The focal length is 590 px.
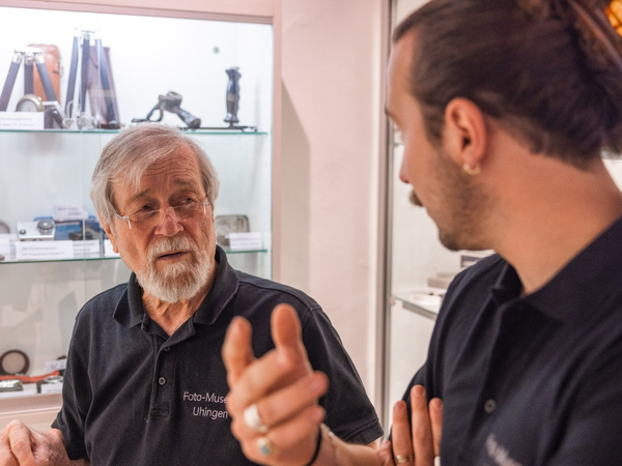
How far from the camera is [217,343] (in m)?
1.52

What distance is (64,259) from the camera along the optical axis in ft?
7.85

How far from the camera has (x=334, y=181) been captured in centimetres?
304

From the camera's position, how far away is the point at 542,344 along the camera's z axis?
31.6 inches

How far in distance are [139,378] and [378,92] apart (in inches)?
79.4

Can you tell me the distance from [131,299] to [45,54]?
1.26 m

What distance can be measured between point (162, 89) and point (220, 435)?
1705 mm

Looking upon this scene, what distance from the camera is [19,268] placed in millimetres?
2429

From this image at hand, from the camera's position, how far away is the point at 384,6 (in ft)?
9.37

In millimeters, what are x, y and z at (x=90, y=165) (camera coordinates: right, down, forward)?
(-908, -280, 2429)

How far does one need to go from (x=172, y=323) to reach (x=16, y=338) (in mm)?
1216

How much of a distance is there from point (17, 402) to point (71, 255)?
1.94 ft

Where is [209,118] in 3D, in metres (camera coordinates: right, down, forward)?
(-0.45, -0.51, 2.65)

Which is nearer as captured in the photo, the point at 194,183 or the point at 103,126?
the point at 194,183

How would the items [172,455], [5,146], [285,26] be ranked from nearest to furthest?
[172,455], [5,146], [285,26]

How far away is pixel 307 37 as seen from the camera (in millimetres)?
2930

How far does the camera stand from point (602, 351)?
70 centimetres

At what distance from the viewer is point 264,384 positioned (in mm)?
652

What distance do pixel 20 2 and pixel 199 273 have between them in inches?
53.4

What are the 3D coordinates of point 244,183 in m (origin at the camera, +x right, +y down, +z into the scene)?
(-0.30, -0.22, 2.64)

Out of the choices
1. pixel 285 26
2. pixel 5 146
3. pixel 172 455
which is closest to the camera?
pixel 172 455

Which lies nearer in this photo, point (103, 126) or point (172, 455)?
point (172, 455)

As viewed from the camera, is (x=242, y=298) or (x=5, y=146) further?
(x=5, y=146)
